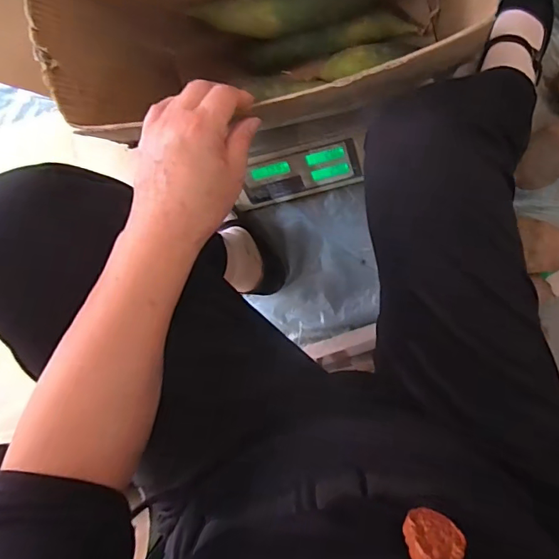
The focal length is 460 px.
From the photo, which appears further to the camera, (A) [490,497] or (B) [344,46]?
(B) [344,46]

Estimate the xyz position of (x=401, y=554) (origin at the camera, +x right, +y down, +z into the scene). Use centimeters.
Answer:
(6.9, 14.6, 26.6)

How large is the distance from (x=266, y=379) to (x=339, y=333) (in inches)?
11.89

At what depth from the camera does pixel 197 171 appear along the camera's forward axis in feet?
1.007

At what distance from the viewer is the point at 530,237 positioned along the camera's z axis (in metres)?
0.593

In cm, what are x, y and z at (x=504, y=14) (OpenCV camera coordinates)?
(31.1, -36.8, 54.8)

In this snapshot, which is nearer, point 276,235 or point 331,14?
point 331,14

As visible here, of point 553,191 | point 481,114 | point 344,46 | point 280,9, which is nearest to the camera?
point 481,114

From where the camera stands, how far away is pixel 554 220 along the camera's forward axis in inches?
25.44

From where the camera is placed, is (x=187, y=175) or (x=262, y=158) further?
(x=262, y=158)

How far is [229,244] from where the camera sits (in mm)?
586

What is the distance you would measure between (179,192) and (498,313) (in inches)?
9.60

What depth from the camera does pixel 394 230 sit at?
1.123ft

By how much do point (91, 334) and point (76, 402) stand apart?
43mm

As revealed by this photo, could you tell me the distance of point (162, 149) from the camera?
310 mm

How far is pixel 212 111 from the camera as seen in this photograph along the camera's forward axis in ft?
1.005

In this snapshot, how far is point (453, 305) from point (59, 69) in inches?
14.61

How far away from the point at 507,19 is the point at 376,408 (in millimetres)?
537

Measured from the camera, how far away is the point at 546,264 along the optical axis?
1.985 feet

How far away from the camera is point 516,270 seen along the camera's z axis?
325mm

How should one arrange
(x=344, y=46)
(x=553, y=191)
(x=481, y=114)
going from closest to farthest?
1. (x=481, y=114)
2. (x=344, y=46)
3. (x=553, y=191)

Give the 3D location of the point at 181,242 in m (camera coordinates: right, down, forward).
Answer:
(-0.063, -0.028, 0.318)

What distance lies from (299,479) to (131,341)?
155 mm
